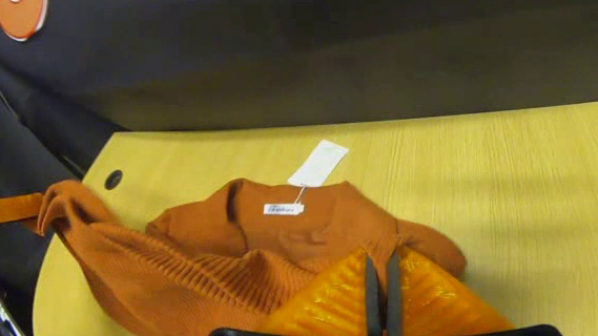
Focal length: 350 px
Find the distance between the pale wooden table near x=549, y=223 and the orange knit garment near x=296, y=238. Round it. around 28 cm
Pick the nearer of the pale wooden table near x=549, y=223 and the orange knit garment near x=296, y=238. the pale wooden table
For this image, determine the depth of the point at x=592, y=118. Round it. around 31 cm
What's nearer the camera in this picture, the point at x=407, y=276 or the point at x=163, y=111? the point at x=407, y=276
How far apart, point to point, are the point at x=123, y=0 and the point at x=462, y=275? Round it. around 50 cm
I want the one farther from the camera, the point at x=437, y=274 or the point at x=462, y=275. the point at x=462, y=275
